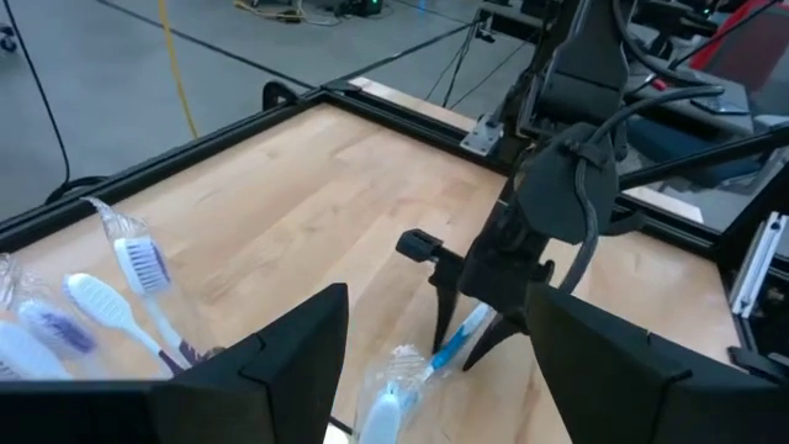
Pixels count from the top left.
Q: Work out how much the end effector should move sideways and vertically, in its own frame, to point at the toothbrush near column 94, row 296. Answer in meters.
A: Move the gripper 0.138 meters left and 0.030 meters down.
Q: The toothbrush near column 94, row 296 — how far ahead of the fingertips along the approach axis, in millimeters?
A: 50 millimeters forward.
